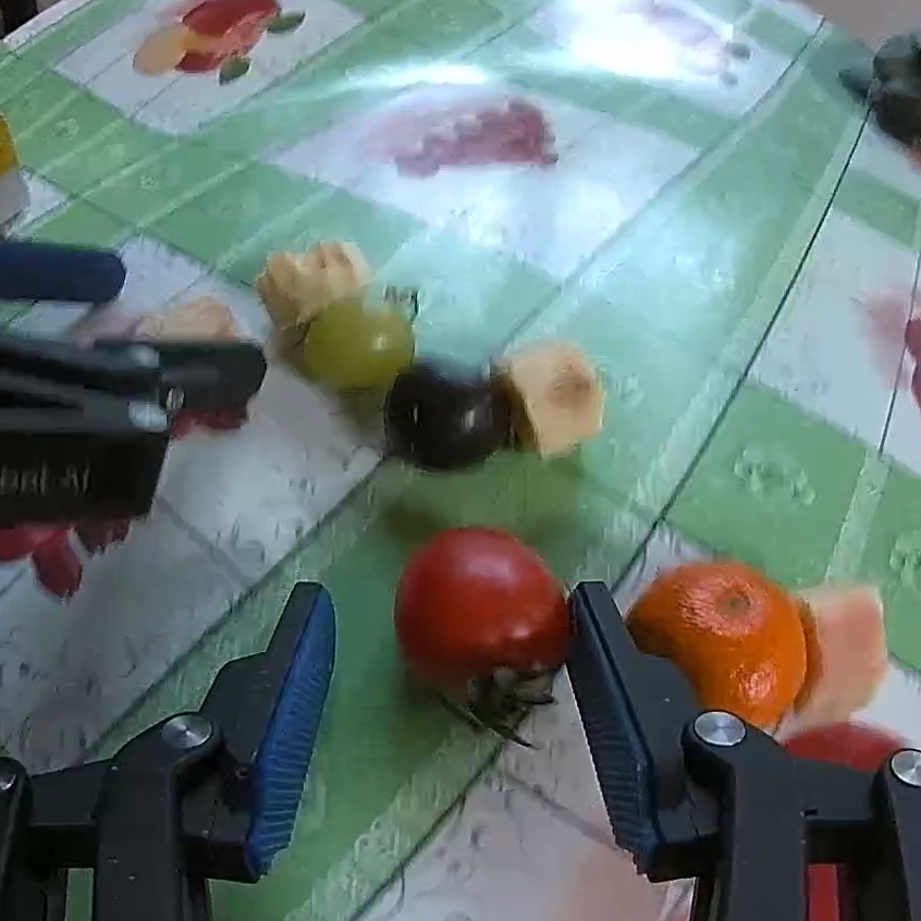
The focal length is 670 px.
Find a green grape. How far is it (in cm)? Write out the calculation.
Position in the image: (356, 344)
Edge pixels: (304, 344), (414, 344)
Size in the image = 414 - 304 = 110 px
Real size ≈ 2.8 cm
Distance from the camera = focal length * real size / size in the image = 670 * 2.8 / 110 = 17.1 cm
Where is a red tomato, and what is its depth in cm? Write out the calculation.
Position in the image: (477, 600)
Edge pixels: (395, 624), (561, 587)
Size in the image = sqrt((561 - 395)^2 + (624 - 587)^2) = 170 px
Real size ≈ 3.0 cm
Distance from the camera = focal length * real size / size in the image = 670 * 3.0 / 170 = 11.8 cm
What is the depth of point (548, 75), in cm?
31.7
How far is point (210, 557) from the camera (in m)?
0.144
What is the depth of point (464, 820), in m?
0.110
